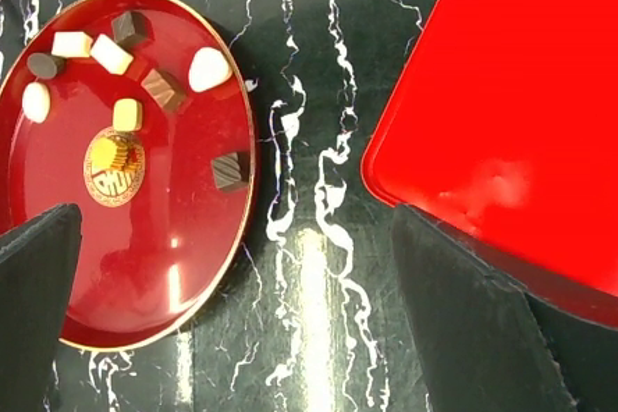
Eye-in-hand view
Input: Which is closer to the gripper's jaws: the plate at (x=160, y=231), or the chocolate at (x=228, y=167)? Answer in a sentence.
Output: The chocolate is closer.
